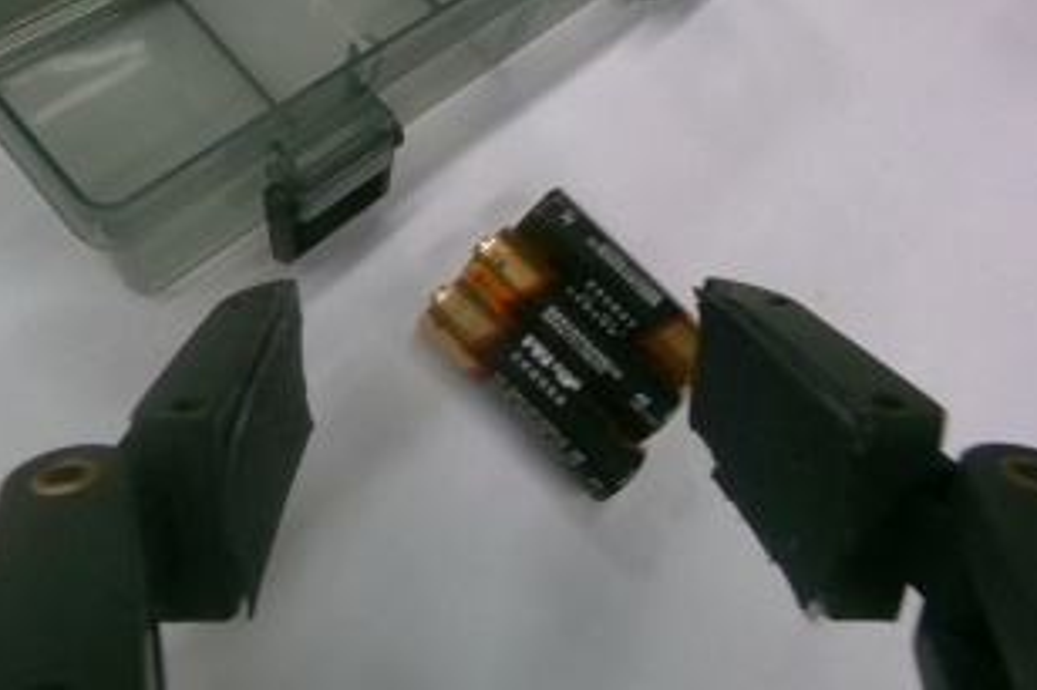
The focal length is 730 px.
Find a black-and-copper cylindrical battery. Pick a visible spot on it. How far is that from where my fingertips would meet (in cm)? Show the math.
Where the fingertips would meet: pixel (490, 335), depth ≈ 11.4 cm
Black-and-copper cylindrical battery: pixel (499, 351), depth ≈ 13.8 cm
Ahead = object depth - fingertip depth = 13.8 - 11.4 = 2.4 cm
Right of the fingertips ≈ 0.4 cm
Down from the fingertips ≈ 0.5 cm
Straight-line distance = √(ahead² + right² + down²) = √(2.4² + 0.4² + 0.5²) = 2.5 cm
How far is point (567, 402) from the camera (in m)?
0.137
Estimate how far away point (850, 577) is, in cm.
7.1
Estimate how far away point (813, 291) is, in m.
0.177
